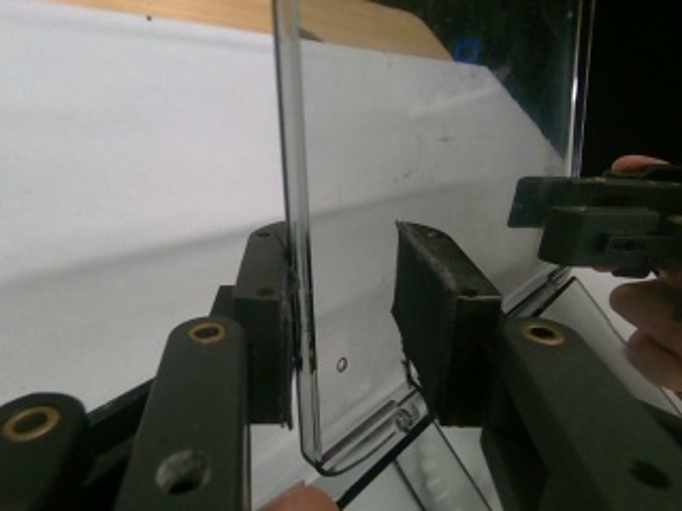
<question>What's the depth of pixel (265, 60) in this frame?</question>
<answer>Approx. 252 millimetres</answer>
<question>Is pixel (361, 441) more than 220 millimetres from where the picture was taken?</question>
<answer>No</answer>
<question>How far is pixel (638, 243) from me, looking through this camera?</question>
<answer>Approx. 186 millimetres</answer>
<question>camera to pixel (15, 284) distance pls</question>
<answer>Approx. 117 millimetres</answer>
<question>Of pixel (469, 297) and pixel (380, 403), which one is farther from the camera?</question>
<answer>Pixel (380, 403)</answer>
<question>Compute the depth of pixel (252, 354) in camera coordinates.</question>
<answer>Approx. 77 millimetres</answer>
